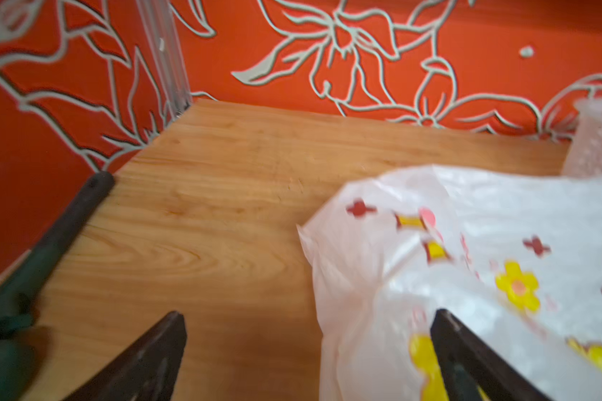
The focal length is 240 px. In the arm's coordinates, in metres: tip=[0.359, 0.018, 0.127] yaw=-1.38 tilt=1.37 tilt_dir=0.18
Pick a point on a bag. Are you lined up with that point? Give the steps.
Bag: at (409, 261)
Going straight down, the gripper lands at: (296, 399)
Error right in the picture ≈ 0.052 m
Error up in the picture ≈ 0.031 m
Picture right, in the arm's axes = (cos(yaw), sin(yaw)) = (cos(-1.38), sin(-1.38)) = (0.190, -0.982)
Picture up, in the arm's axes = (-sin(yaw), cos(yaw)) = (0.982, 0.190)
Move = error right * picture right + error up * picture up = 0.052 * (0.190, -0.982) + 0.031 * (0.982, 0.190) = (0.040, -0.045) m
New position = tip + move = (0.359, 0.018) + (0.040, -0.045) = (0.399, -0.027) m
Distance to move = sqrt(0.040^2 + (-0.045)^2) = 0.060 m
Lined up (within 0.02 m)? 0.060 >= 0.02, so no
